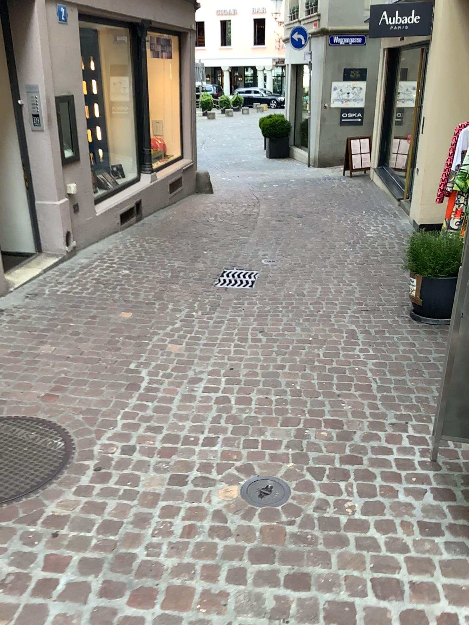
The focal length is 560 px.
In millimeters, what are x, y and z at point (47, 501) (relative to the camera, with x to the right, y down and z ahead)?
(-783, 792, 2339)

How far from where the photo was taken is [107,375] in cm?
346

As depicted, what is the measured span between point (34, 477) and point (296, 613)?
1.31 metres

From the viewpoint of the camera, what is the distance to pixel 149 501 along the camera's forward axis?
7.70 ft

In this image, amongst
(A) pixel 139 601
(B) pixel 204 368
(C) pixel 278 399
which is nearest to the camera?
(A) pixel 139 601

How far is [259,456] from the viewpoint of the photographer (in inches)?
104

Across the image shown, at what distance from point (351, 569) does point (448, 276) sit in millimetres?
2692

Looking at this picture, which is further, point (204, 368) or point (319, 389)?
point (204, 368)

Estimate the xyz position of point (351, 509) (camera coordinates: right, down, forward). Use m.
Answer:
(0.47, 0.79, 2.26)

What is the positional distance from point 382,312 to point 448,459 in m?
2.04

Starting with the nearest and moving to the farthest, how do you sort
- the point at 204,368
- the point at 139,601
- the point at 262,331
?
the point at 139,601 → the point at 204,368 → the point at 262,331

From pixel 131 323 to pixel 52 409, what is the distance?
1.35 meters

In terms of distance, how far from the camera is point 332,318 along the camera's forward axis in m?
4.39

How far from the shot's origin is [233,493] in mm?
2387

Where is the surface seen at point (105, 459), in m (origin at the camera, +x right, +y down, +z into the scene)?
(-0.61, 0.69, 2.63)

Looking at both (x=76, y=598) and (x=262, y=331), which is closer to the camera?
(x=76, y=598)

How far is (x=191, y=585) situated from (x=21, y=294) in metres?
3.61

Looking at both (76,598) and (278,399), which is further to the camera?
(278,399)

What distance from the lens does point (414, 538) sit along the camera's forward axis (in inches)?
82.0

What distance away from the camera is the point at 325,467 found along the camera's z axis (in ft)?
8.35

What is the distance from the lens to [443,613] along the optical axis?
1773 millimetres

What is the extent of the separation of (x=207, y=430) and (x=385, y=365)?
4.34 ft

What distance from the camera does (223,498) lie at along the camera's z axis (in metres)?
2.36
